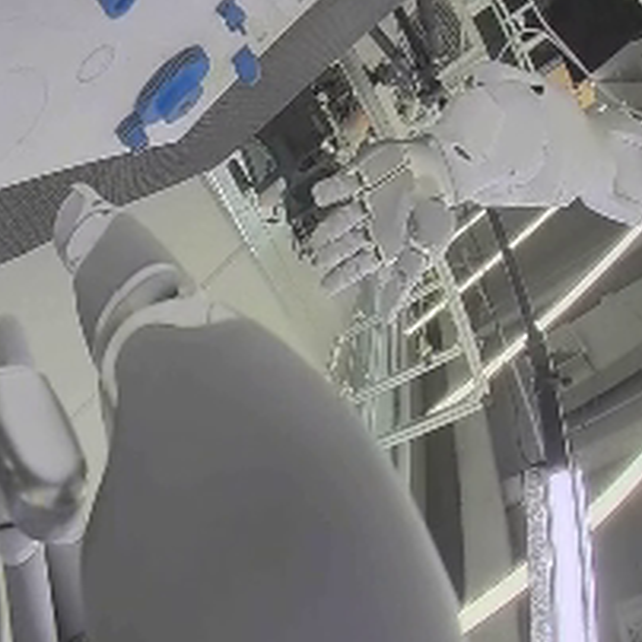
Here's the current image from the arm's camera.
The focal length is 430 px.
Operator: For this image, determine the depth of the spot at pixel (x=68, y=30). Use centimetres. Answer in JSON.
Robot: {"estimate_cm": 15.1}
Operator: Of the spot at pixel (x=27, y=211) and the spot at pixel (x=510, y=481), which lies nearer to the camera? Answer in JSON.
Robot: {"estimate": "spot at pixel (x=27, y=211)"}
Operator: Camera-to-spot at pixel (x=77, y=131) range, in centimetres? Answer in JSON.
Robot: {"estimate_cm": 24.0}
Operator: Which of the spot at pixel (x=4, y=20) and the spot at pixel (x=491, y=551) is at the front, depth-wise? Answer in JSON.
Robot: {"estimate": "spot at pixel (x=4, y=20)"}
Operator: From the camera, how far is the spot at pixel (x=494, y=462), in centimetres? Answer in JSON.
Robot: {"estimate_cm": 283.9}
